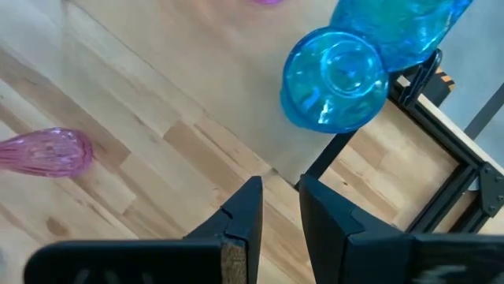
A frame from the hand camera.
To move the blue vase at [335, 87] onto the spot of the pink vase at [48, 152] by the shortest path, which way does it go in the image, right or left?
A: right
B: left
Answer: B
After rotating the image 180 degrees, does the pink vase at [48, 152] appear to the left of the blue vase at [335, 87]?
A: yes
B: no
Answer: B
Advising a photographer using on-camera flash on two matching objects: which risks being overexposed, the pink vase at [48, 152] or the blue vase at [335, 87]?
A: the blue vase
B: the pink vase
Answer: A
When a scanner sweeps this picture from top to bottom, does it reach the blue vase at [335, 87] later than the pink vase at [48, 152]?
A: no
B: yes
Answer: A
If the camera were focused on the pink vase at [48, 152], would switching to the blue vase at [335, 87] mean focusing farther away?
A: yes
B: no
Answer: B
